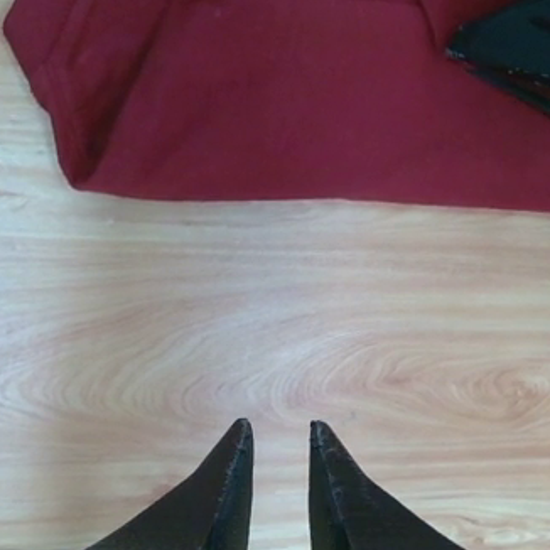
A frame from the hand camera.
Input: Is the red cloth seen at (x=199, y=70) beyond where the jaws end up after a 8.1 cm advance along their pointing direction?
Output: Yes.
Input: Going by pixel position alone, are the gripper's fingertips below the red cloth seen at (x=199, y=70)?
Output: Yes.
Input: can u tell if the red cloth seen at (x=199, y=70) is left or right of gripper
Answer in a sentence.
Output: Horizontally, the red cloth seen at (x=199, y=70) is offset from the gripper to the left.
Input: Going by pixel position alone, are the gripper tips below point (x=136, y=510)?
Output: No.
